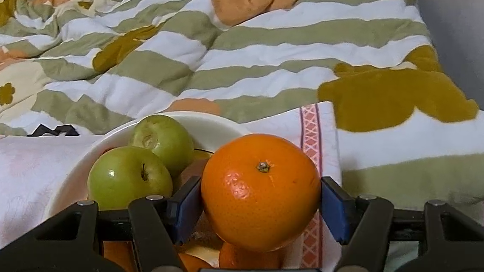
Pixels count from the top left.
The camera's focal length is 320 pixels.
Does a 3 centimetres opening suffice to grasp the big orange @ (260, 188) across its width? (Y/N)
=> N
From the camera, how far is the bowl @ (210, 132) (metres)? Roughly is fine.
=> About 0.25 metres
